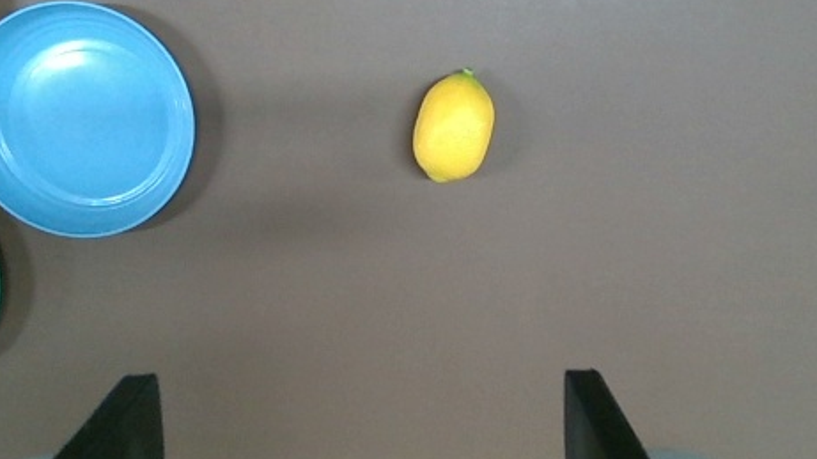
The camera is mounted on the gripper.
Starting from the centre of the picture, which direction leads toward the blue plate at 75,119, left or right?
left
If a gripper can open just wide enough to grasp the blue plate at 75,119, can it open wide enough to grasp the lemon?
yes
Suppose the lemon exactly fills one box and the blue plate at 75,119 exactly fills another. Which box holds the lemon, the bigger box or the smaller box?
the smaller box
